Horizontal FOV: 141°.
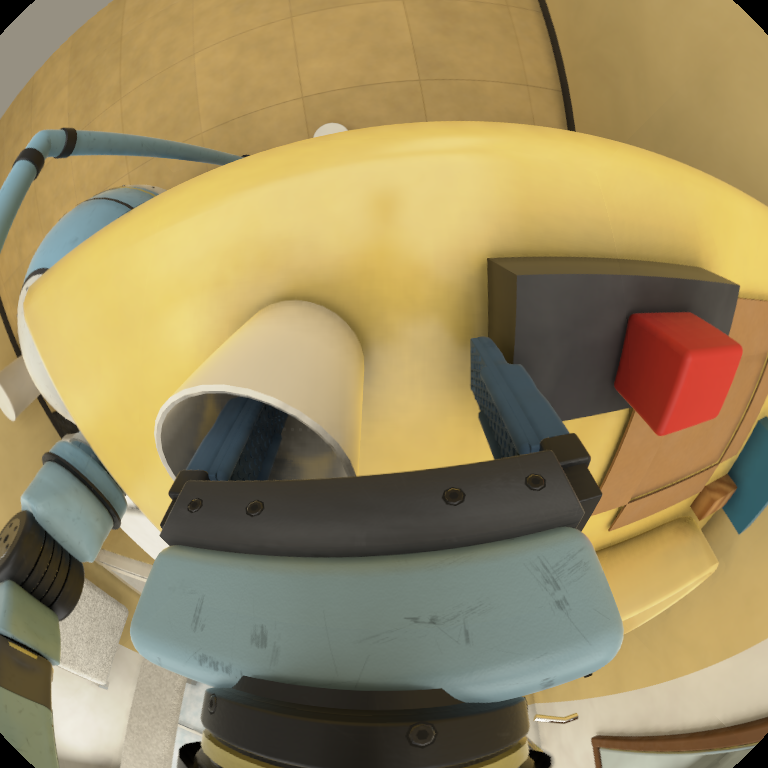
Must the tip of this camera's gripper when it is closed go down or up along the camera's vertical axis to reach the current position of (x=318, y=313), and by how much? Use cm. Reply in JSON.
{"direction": "up", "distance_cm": 3.0}

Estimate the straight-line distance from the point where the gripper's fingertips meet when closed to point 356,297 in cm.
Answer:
4.1

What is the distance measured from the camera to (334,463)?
144 millimetres

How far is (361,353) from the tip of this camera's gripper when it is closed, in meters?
0.019

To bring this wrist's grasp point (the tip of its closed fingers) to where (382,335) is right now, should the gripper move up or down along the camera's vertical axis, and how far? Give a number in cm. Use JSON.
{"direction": "up", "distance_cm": 2.2}

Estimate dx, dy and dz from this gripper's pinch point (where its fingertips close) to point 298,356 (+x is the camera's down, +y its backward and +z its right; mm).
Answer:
(-5, 47, -25)

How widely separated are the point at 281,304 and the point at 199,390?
0.080m

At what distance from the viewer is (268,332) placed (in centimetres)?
11.5

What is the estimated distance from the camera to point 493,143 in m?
0.115

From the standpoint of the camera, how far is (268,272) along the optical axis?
14.8 cm

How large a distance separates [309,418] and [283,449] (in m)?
0.089

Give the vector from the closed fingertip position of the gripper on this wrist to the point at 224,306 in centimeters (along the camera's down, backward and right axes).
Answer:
(-3.9, -0.4, -8.5)

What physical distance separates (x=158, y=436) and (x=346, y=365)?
8.1 cm

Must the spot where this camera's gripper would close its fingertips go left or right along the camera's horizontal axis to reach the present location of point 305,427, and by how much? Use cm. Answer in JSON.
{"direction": "left", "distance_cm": 4.2}

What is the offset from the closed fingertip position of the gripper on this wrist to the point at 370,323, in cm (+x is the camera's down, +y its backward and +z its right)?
(-2.8, -1.1, -0.2)

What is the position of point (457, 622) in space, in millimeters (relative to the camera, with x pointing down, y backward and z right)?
(36, -37, 11)

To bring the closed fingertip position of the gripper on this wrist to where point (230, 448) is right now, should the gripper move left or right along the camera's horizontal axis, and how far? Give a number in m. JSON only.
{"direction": "left", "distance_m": 0.048}

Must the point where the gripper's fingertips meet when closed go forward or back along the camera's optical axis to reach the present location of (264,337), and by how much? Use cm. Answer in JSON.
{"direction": "back", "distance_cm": 4.3}

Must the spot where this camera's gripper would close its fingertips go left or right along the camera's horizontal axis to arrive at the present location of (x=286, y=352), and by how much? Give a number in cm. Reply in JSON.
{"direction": "left", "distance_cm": 2.9}

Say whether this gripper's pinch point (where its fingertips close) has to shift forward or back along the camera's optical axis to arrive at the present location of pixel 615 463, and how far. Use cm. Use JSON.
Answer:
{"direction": "forward", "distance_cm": 6.7}
